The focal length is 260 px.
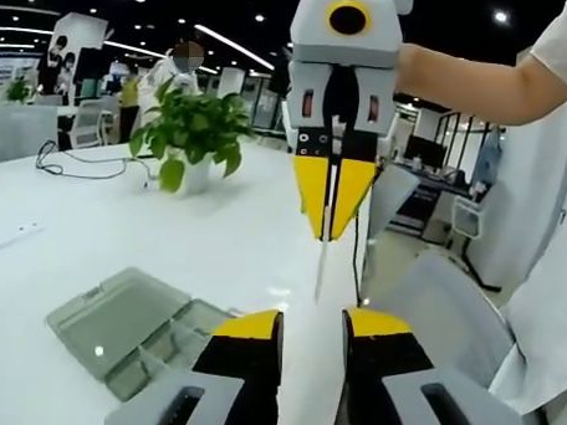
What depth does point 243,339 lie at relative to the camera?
83 millimetres

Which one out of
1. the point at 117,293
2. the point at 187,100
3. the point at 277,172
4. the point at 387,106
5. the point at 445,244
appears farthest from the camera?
the point at 445,244

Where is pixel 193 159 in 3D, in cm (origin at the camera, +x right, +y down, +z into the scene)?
(-23.8, -13.5, 64.9)

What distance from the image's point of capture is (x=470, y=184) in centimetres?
236.3

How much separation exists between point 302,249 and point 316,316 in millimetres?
207

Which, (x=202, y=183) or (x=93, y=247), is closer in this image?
(x=93, y=247)

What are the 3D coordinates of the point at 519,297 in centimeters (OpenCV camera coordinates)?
(20.8, 8.4, 15.5)

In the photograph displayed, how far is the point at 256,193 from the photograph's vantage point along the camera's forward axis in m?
0.854

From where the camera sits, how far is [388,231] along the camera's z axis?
2.810 metres

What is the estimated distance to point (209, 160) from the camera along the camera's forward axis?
72.9cm

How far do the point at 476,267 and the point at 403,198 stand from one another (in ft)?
6.002

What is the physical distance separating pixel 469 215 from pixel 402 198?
4.901 ft

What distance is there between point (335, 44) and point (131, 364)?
1.028ft

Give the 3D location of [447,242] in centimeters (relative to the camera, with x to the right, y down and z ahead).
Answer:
(188.2, 38.6, 260.5)

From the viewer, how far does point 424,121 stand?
429.6 centimetres

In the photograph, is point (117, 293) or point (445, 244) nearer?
point (117, 293)

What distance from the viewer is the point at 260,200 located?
790 millimetres

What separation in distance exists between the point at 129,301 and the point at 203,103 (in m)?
0.524

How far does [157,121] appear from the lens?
0.614m

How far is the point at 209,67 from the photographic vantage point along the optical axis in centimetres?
485.5

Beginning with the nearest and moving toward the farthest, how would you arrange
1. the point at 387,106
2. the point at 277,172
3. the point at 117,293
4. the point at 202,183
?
the point at 387,106, the point at 117,293, the point at 202,183, the point at 277,172

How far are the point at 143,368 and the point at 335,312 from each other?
28.4 centimetres

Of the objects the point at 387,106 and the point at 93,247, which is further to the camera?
the point at 93,247
